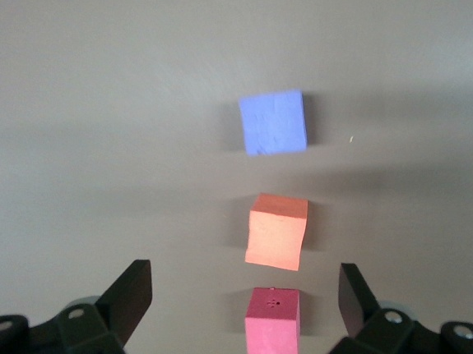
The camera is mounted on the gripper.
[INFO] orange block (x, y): (278, 242)
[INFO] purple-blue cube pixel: (273, 121)
